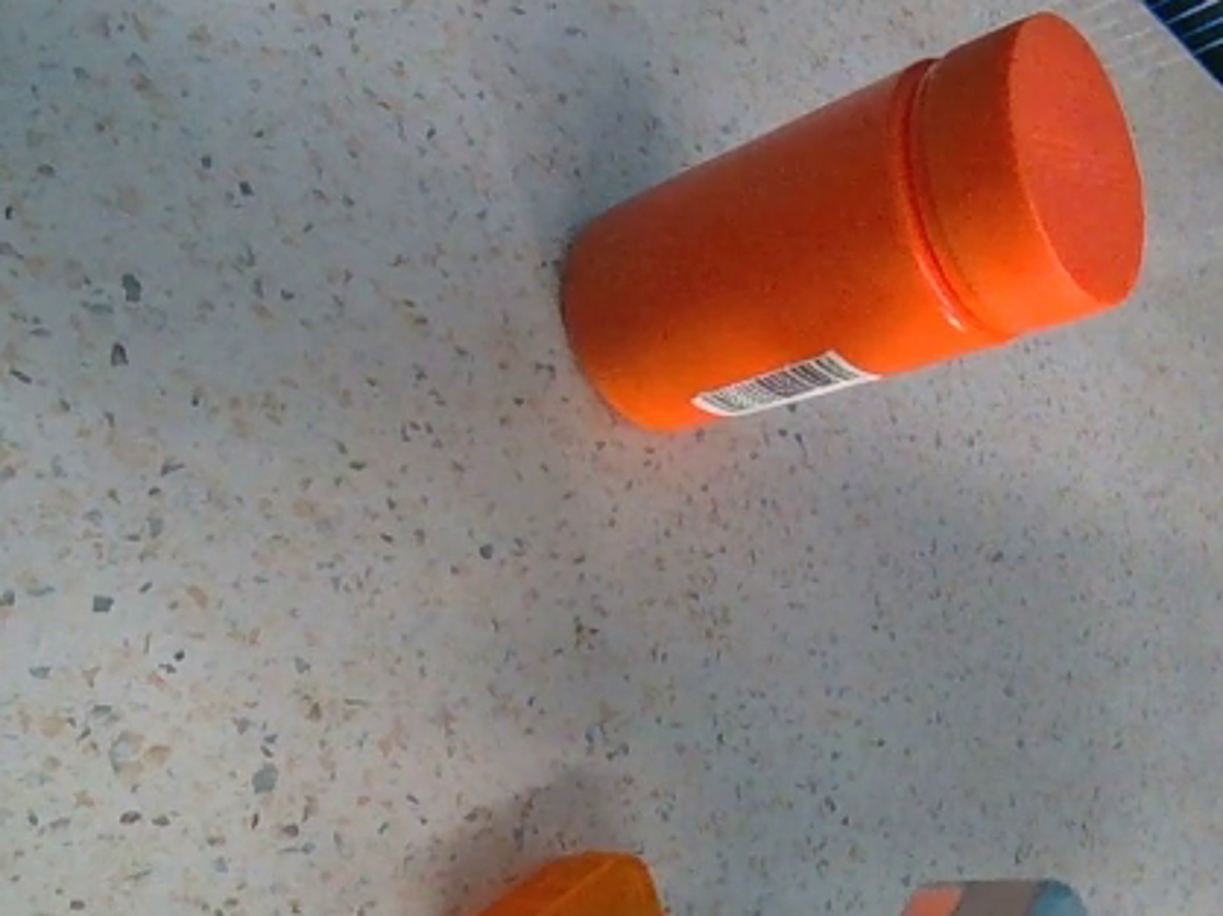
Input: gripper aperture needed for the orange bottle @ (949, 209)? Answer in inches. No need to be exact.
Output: 2in
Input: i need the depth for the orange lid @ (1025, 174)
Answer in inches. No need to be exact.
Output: 7in
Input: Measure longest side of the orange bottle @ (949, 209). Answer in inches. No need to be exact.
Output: 5in
